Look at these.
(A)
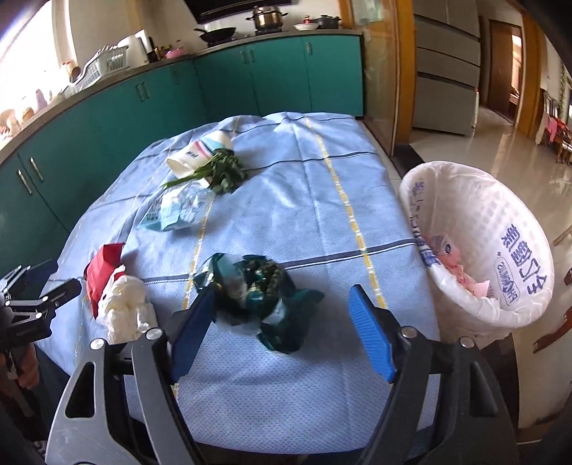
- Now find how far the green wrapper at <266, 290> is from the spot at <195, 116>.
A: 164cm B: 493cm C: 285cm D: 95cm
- A: 164cm
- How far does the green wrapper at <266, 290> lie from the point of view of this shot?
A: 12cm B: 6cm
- A: 12cm
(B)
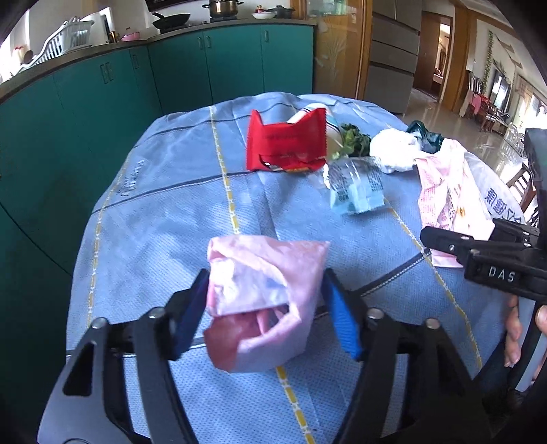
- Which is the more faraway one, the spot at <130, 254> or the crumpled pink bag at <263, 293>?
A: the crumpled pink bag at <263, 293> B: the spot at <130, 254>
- B: the spot at <130, 254>
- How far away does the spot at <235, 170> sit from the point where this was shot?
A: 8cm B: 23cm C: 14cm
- B: 23cm
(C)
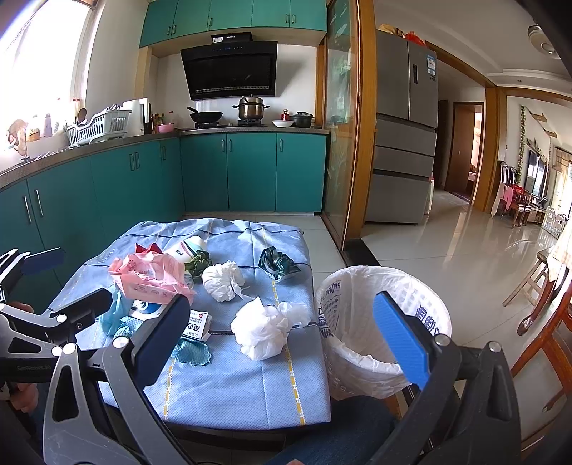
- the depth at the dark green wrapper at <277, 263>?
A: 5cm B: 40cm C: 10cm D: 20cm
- B: 40cm
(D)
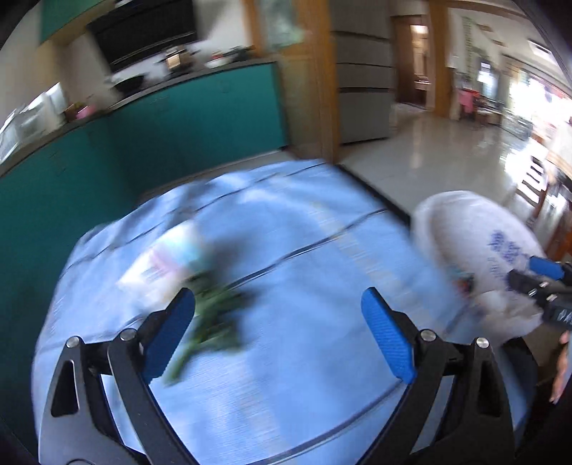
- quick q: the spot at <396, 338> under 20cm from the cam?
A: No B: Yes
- B: Yes
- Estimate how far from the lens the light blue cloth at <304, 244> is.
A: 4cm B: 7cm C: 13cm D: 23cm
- D: 23cm
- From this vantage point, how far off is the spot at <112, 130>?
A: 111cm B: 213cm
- A: 111cm
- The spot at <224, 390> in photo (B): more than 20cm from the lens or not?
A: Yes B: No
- B: No
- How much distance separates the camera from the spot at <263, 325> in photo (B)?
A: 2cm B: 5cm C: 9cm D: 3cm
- C: 9cm
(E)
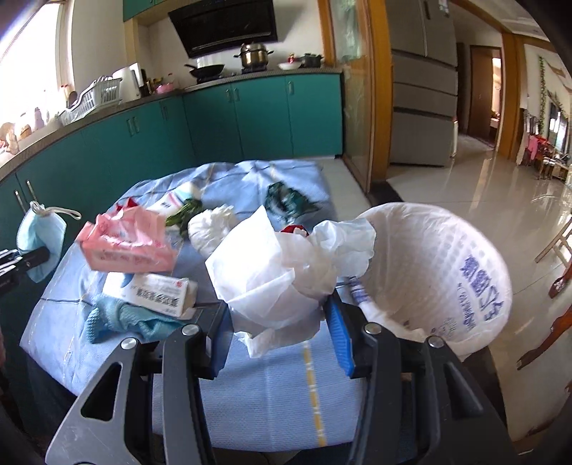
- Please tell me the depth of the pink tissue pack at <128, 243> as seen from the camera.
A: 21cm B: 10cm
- A: 21cm
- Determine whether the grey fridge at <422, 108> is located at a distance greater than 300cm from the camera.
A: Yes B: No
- B: No
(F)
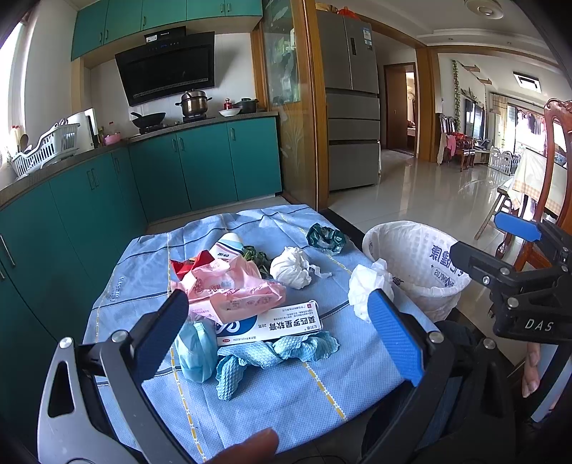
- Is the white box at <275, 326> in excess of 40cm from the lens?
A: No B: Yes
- A: No
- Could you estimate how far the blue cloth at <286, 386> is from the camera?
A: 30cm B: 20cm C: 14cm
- B: 20cm
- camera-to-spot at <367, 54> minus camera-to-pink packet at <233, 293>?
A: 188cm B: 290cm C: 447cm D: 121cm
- D: 121cm
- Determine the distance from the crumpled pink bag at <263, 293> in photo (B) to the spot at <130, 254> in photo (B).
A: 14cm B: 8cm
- A: 14cm
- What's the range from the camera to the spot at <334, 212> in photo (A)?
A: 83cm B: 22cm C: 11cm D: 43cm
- B: 22cm
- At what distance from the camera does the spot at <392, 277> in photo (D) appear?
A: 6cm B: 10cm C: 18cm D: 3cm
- C: 18cm
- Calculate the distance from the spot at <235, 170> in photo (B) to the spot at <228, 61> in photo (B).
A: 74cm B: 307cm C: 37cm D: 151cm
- D: 151cm
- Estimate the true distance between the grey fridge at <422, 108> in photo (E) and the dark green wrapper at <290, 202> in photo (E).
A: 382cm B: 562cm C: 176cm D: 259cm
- C: 176cm
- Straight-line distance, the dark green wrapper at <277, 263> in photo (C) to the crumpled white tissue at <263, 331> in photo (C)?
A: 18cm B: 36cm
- A: 18cm
